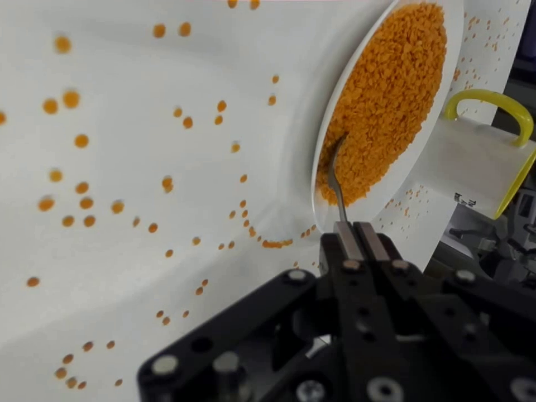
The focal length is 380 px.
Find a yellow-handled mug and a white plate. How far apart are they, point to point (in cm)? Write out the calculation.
Yellow-handled mug: pixel (475, 161), depth ≈ 35.0 cm
White plate: pixel (364, 208), depth ≈ 32.5 cm
Difference in the image plane ≈ 11.6 cm
Depth difference = 35.0 - 32.5 = 2.5 cm
Straight-line distance = sqrt(difference in the image plane^2 + depth difference^2) = sqrt(11.6^2 + 2.5^2) = 11.9 cm
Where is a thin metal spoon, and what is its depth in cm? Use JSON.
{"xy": [334, 185], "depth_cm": 23.8}
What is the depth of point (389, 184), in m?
0.342
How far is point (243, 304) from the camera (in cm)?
10.6
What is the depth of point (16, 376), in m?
0.148
